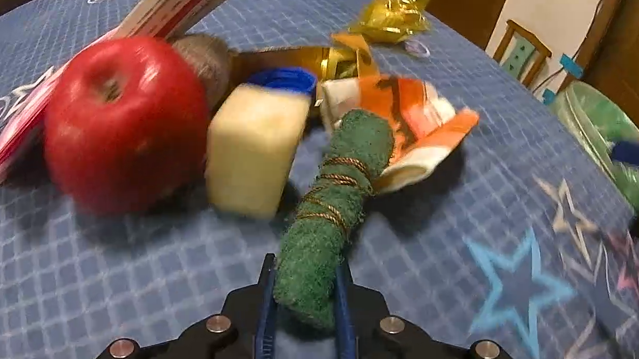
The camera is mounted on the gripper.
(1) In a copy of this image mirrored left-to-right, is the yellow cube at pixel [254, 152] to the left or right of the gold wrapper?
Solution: Right
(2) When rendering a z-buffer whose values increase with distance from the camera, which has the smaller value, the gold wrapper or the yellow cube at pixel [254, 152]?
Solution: The yellow cube
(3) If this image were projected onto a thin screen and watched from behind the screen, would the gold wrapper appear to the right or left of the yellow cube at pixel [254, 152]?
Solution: Left
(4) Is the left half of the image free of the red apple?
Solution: No
